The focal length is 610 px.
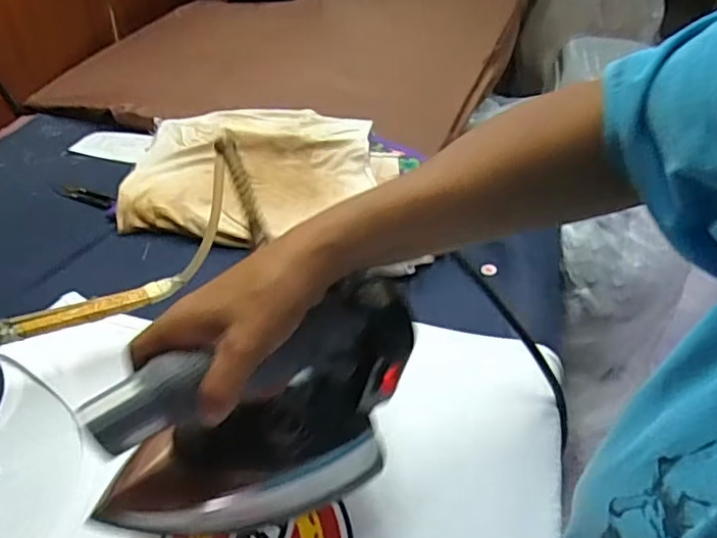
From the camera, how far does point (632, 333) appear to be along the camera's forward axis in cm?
90.6

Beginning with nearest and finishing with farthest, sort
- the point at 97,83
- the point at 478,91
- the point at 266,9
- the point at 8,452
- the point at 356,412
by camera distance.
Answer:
the point at 356,412
the point at 8,452
the point at 97,83
the point at 478,91
the point at 266,9

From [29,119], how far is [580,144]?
86.4 cm

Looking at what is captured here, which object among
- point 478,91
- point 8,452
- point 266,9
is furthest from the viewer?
point 266,9

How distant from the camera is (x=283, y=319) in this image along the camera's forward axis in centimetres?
30.9

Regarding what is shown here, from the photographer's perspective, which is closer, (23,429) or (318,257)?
(318,257)

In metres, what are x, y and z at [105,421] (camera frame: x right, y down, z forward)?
(-0.132, 0.079, 0.300)

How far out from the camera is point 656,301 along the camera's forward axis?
850 mm

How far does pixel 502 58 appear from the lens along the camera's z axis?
1.178 meters

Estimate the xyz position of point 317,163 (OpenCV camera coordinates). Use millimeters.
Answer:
(-56, -135, 784)

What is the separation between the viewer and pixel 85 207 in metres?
0.741

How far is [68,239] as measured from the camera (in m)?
0.704

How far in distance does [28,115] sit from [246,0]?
567 mm

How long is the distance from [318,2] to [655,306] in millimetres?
945

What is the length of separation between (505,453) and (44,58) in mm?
984

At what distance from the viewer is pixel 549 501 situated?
48.1 centimetres

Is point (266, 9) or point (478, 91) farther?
point (266, 9)

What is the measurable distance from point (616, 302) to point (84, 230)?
2.243 ft

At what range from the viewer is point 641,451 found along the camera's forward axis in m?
0.284

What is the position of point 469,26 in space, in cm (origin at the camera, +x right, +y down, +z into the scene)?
(26.8, -60.1, 155.8)

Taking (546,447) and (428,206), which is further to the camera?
(546,447)

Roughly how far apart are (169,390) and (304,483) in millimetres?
121

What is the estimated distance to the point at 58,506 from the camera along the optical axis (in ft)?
1.430
